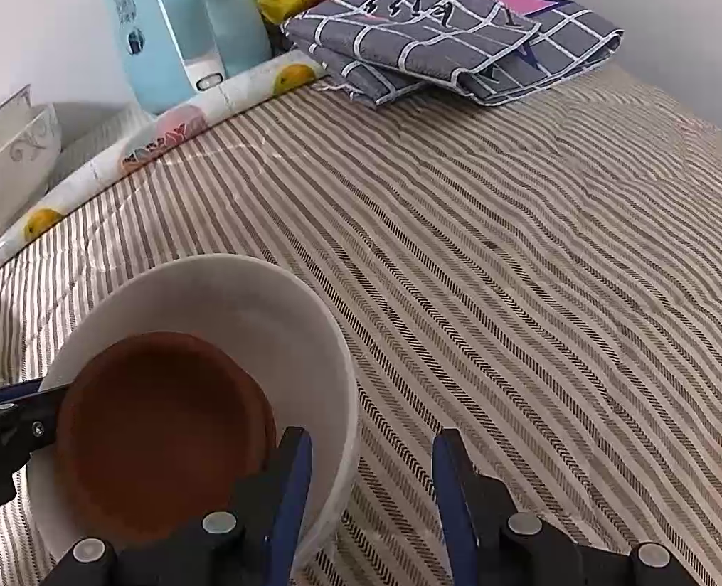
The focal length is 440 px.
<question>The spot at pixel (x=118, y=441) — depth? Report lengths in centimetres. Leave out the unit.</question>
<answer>12.1</answer>
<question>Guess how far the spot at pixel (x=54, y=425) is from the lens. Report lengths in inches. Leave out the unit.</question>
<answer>4.6</answer>
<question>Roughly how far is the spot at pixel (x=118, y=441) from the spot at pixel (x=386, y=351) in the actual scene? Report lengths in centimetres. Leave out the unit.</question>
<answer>11.4</answer>
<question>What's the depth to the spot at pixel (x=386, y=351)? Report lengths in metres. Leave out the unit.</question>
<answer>0.187</answer>
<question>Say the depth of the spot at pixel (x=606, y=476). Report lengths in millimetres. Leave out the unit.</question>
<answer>137</answer>
